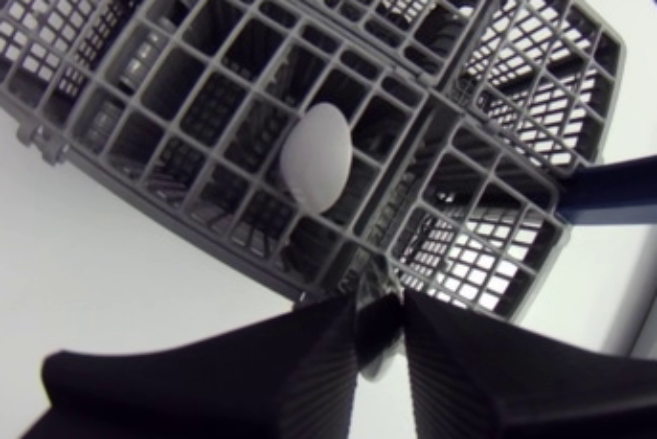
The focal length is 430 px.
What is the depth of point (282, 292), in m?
0.113
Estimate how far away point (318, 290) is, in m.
0.113
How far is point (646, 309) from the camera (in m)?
0.312
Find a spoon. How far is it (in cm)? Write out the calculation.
Position in the image: (317, 158)
Edge pixels: (296, 202), (341, 111)
Size in pixels = √((341 - 296)² + (202 - 111)²) = 102 px
Real size ≈ 2.4 cm
Depth = focal length × real size / size in pixels = 430 × 2.4 / 102 = 10.1 cm
